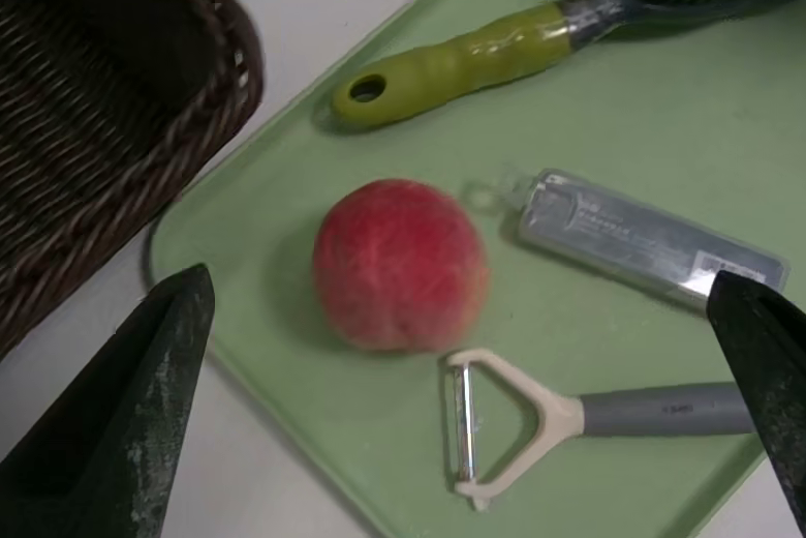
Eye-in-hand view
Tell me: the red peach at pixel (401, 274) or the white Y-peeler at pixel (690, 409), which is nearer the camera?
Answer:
The red peach.
